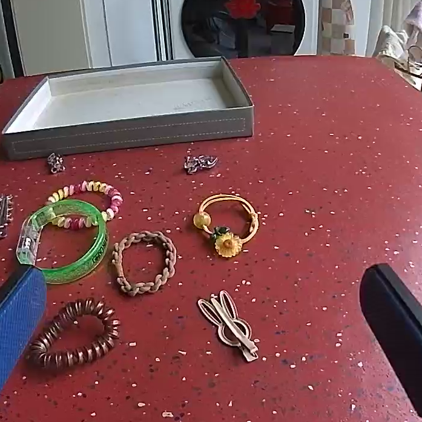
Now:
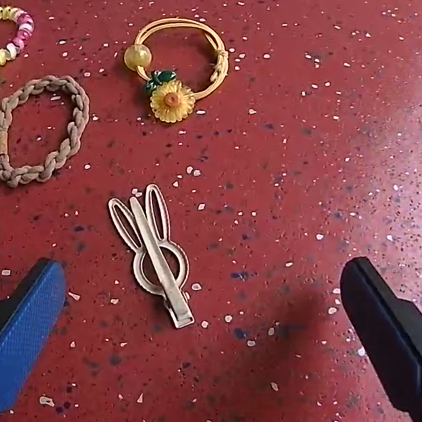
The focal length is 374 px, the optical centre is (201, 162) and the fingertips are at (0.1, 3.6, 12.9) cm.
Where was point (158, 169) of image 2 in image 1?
[225, 283]
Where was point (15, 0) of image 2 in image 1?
[98, 177]
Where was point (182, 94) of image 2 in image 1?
[234, 240]
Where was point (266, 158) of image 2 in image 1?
[287, 272]
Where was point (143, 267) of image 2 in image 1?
[224, 332]
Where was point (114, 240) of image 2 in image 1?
[203, 320]
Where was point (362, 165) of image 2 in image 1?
[347, 269]
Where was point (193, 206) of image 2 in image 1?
[248, 300]
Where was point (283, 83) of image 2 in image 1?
[293, 229]
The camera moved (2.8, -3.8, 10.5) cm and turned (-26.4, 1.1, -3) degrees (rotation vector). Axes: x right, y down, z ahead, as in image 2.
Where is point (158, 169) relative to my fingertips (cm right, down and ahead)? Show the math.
Same point in image 1: (225, 283)
Lens distortion: too large to triangulate
Depth by eye ≈ 15.3 cm
Right of the camera = (x - centre x) · depth / focal length = (158 - 201) · 15.3 / 374 = -1.8 cm
Down from the camera = (y - centre y) · depth / focal length = (169 - 162) · 15.3 / 374 = 0.3 cm
From the fingertips = (right, down, depth) - fingertips = (-1.8, 0.3, 15.3) - (0.1, 3.6, 12.9) = (-1.9, -3.3, 2.4) cm
If I closed now, would that point be between the fingertips? no
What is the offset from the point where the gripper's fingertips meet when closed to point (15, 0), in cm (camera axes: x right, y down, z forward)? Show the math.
Same point in image 1: (98, 177)
Lens distortion: too large to triangulate
Depth by eye ≈ 22.7 cm
Right of the camera ≈ -13.4 cm
Down from the camera ≈ -11.7 cm
From the fingertips = (right, down, depth) - fingertips = (-13.4, -11.7, 22.7) - (0.1, 3.6, 12.9) = (-13.5, -15.3, 9.8) cm
If I closed now, would that point be between the fingertips? no
